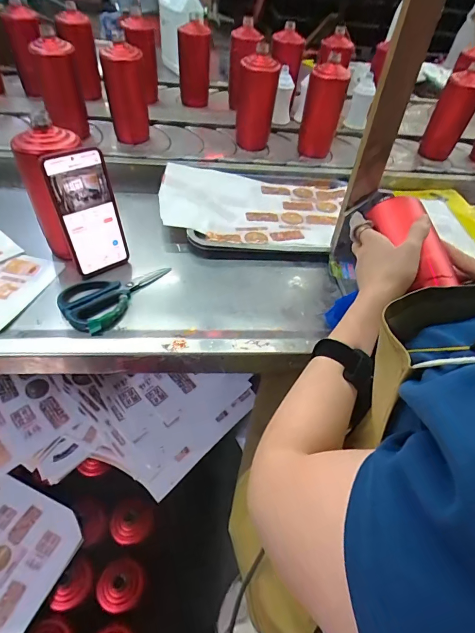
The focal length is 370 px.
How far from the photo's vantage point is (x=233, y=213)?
698 mm

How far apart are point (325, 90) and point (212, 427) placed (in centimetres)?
75.3

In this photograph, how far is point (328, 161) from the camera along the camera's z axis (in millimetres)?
895

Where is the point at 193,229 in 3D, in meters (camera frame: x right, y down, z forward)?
(-0.075, -0.147, 0.622)

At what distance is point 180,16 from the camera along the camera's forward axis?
1.403 m

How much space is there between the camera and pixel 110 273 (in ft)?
1.804

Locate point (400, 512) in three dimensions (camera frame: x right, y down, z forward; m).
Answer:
(0.059, 0.072, 0.133)

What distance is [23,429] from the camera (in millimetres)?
620

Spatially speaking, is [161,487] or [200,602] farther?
[200,602]

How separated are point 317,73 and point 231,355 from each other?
0.658 meters

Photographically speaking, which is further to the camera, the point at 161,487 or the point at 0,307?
the point at 161,487

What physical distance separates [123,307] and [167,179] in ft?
1.085

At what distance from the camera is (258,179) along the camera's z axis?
0.796m

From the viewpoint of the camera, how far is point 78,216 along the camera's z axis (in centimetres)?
50.2

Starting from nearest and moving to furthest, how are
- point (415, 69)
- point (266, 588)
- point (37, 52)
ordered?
1. point (266, 588)
2. point (415, 69)
3. point (37, 52)

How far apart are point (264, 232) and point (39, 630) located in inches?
29.89

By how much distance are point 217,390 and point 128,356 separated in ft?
0.998

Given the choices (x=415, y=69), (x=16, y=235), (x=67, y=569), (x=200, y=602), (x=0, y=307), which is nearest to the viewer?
(x=415, y=69)

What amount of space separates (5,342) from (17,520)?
0.423 m

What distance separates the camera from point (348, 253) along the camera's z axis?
0.600m

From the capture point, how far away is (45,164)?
44.7 cm

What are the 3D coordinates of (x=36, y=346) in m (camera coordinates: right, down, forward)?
(-0.247, 0.037, 0.449)

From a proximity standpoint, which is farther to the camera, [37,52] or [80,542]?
[37,52]
